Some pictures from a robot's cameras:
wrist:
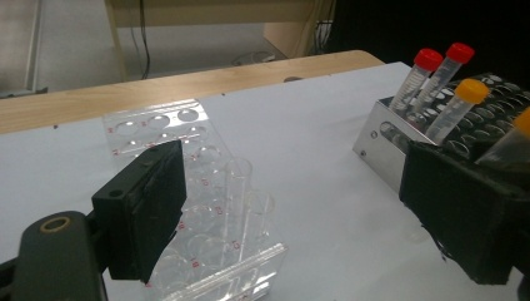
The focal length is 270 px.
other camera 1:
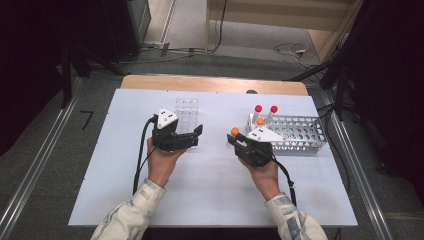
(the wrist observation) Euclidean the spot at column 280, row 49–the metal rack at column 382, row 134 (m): 2.025
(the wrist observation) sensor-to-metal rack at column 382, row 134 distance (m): 0.294
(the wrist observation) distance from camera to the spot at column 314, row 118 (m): 0.374
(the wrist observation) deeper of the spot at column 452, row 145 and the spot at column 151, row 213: spot at column 452, row 145
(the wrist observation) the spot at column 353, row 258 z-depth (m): 0.233
